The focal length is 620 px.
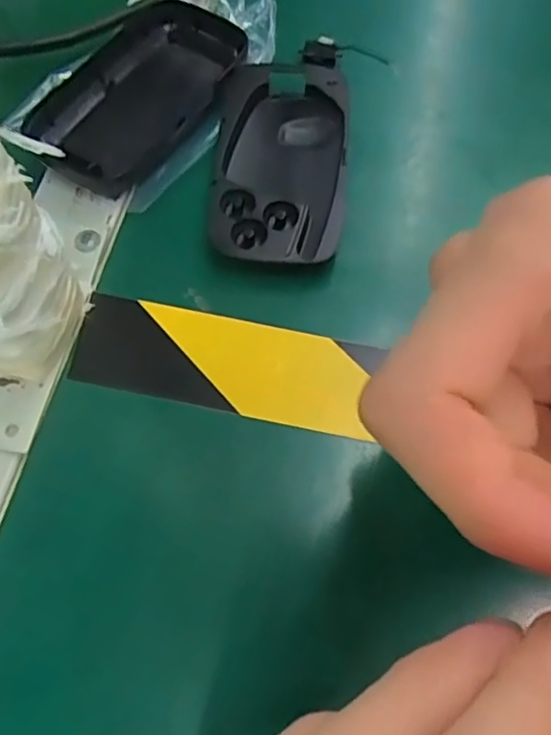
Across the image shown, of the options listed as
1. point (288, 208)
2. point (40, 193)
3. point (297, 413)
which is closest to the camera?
point (297, 413)

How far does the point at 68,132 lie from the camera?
0.286 meters

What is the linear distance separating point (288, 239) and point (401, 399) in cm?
15.4

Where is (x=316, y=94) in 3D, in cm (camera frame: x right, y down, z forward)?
(1.9, -12.3, 28.1)

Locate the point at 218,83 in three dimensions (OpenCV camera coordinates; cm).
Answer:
(-2.6, -13.2, 28.9)

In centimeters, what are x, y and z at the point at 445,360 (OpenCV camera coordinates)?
(2.9, -0.1, 10.5)

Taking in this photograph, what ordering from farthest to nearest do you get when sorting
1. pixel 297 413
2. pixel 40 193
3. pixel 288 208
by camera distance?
pixel 40 193 → pixel 288 208 → pixel 297 413

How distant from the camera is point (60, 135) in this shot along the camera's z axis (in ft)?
0.935

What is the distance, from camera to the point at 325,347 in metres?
0.240

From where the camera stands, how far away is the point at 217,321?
0.805 ft

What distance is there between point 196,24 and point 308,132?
8.3 centimetres

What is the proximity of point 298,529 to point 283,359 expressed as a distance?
0.160m

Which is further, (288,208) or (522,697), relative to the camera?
(288,208)

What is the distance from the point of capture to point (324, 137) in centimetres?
28.0

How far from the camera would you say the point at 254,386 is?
234mm

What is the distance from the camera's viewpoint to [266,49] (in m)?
0.305

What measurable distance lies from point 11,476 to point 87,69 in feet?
0.652

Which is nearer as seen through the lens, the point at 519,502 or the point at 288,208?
the point at 519,502

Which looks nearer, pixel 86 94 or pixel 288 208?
pixel 288 208

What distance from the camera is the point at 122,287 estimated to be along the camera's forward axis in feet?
0.835

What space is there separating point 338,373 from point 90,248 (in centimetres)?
11.5

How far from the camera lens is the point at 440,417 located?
103 mm
